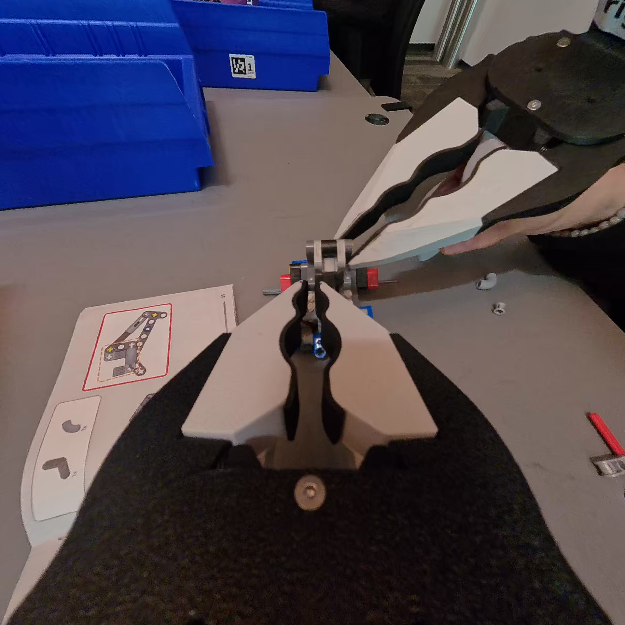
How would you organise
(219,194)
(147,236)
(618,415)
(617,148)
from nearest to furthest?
1. (617,148)
2. (618,415)
3. (147,236)
4. (219,194)

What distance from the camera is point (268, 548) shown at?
0.043 meters

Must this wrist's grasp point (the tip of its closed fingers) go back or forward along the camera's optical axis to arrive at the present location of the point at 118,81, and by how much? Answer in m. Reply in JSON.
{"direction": "forward", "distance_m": 0.025}

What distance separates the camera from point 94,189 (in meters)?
0.237

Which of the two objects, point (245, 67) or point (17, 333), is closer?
point (17, 333)

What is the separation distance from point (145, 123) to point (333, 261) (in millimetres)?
194

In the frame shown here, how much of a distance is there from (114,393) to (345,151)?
0.342m

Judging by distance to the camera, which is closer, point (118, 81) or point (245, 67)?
point (118, 81)

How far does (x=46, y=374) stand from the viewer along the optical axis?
16.1cm

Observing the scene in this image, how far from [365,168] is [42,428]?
1.153ft

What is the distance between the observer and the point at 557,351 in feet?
0.642

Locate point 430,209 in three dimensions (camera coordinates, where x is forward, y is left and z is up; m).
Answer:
(0.130, -0.059, 0.051)

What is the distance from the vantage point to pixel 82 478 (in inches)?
4.91

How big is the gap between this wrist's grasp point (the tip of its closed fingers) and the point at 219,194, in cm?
18.1

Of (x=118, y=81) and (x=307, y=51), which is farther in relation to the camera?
(x=307, y=51)

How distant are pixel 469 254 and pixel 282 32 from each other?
465 mm

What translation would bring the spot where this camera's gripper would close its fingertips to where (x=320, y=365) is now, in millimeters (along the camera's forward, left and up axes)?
(25, -5, -50)

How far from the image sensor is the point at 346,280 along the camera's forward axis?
0.148 m

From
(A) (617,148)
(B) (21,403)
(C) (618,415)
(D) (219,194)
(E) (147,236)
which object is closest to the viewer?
(A) (617,148)

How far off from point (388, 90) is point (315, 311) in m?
1.066

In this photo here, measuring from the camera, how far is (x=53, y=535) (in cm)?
12.1

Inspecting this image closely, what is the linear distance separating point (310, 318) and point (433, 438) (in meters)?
0.108

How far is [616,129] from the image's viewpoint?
11.6 centimetres

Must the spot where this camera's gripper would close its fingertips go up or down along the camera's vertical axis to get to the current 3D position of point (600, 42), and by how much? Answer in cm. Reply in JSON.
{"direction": "up", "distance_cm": 11.6}

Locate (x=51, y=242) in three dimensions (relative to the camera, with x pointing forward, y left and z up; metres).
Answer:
(0.218, 0.217, 0.058)

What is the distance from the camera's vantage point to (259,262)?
22.3 centimetres

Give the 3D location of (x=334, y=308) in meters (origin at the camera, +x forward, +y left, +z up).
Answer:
(0.111, -0.009, 0.002)
